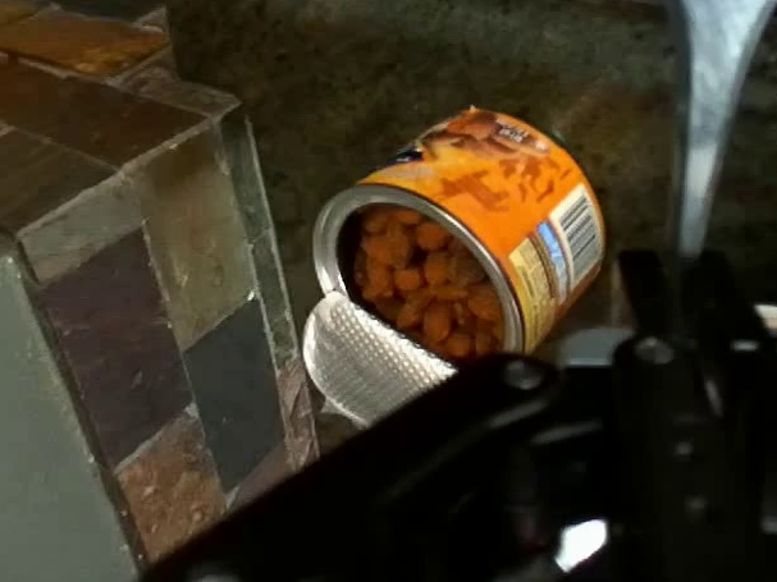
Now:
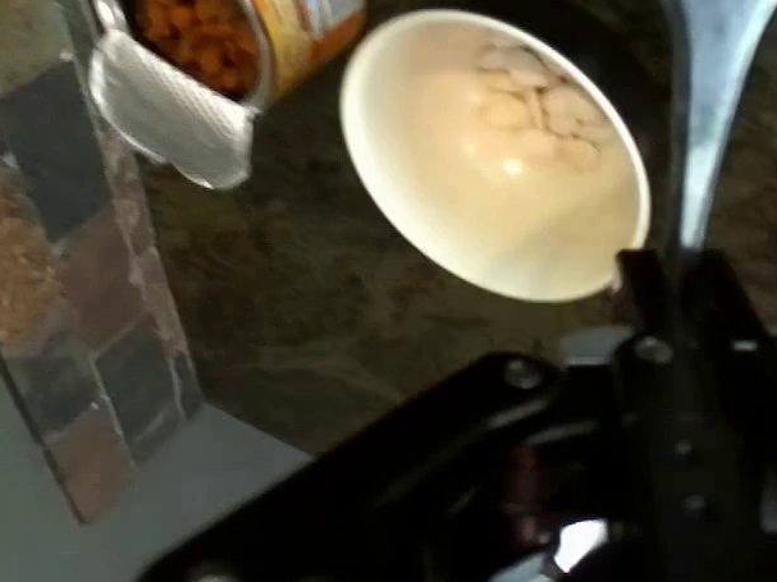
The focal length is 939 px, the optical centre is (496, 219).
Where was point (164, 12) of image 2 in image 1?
[388, 273]
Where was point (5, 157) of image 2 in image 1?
[188, 408]
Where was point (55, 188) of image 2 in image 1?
[231, 432]
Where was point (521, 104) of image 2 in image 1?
out of view
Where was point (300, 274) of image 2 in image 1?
hidden
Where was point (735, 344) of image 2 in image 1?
on the gripper
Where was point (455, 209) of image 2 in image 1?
hidden
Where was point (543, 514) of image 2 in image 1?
on the gripper
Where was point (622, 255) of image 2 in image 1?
moved
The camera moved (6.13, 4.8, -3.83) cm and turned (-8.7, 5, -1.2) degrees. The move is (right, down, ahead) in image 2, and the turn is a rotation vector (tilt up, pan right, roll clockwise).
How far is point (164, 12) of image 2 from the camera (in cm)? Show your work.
Same point in image 1: (388, 273)
Lens distortion: small
With the camera's turn undone = (388, 273) rotated by (8.7, -5, 1.2) degrees = (304, 127)
Shift in x = 304 - 164 = 140 px
Pixels from centre = 304 - 496 = -192 px
Depth = (focal length × move right - pixels from centre × move ahead) / shift = (939 × 6.13 - (-192) × (-3.83)) / 140 = (5756.07 - 735.36) / 140 = 5020.71 / 140 = 35.9 cm
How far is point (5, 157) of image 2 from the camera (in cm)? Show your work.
Same point in image 1: (188, 408)
Lens distortion: small
With the camera's turn undone = (188, 408) rotated by (8.7, -5, 1.2) degrees = (98, 259)
Shift in y = 259 - 157 = 102 px
Pixels from centre = 259 - 219 = 40 px
Depth = (focal length × move down - pixels from centre × move ahead) / shift = (939 × 4.8 - 40 × (-3.83)) / 102 = (4507.2 - (-153.2)) / 102 = 4660.4 / 102 = 45.7 cm
